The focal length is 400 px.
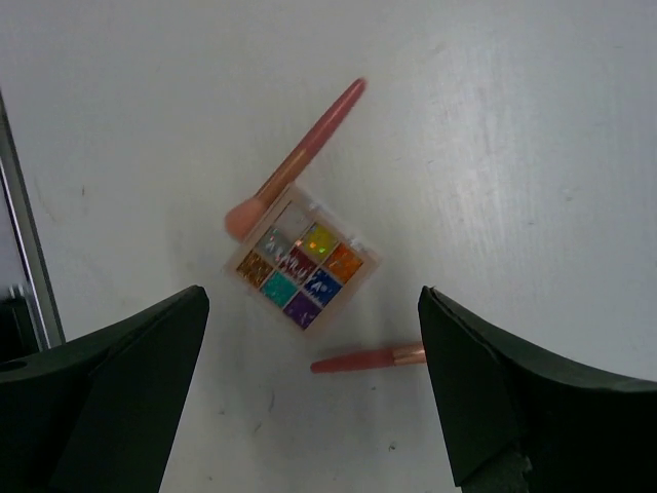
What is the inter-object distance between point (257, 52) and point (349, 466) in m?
0.26

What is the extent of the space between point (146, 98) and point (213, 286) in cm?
12.4

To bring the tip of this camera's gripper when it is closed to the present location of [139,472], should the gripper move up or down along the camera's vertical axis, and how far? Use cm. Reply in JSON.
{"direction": "down", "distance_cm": 3.9}

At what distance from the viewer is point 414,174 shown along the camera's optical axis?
0.23 m

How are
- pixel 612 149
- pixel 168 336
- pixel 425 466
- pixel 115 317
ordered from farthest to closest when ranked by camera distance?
pixel 115 317
pixel 425 466
pixel 612 149
pixel 168 336

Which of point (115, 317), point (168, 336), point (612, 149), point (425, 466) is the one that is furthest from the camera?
point (115, 317)

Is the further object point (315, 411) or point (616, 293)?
point (315, 411)

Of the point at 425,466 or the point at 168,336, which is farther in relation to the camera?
the point at 425,466

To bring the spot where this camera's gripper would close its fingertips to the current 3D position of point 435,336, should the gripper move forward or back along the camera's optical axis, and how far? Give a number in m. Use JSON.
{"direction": "back", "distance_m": 0.022}

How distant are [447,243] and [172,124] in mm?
181

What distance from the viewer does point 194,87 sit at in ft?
0.79

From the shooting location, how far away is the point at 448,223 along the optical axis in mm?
229

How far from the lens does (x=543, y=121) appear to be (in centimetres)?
21.5

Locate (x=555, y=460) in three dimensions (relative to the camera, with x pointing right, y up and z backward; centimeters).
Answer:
(3.7, -3.4, -6.4)

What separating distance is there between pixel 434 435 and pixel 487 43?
0.23m

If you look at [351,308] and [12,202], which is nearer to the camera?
[351,308]

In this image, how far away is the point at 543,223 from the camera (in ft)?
0.73

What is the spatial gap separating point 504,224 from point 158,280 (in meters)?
0.22

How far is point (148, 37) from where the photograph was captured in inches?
9.53

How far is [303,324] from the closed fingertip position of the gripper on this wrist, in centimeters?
10.1

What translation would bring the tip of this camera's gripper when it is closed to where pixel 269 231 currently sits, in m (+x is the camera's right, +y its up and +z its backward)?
(-0.029, 0.029, -0.092)

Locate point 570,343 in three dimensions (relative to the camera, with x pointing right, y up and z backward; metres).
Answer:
(0.138, -0.052, -0.227)

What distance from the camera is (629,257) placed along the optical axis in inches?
8.52

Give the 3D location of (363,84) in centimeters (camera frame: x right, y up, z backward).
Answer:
(2.0, 9.4, -22.5)

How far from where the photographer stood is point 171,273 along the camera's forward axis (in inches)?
10.22

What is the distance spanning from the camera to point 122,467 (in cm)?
9.2

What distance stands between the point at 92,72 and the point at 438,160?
221 millimetres
